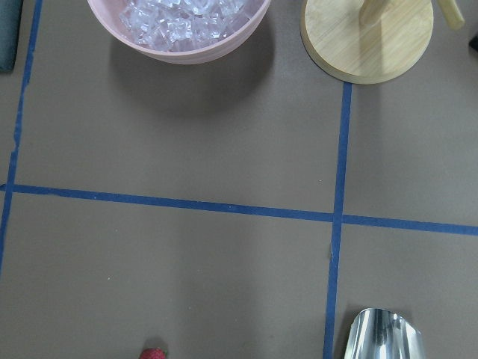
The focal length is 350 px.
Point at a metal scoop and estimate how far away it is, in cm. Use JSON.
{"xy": [381, 333], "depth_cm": 36.5}
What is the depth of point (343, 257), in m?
0.387
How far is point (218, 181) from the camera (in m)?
0.407
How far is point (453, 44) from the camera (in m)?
0.398
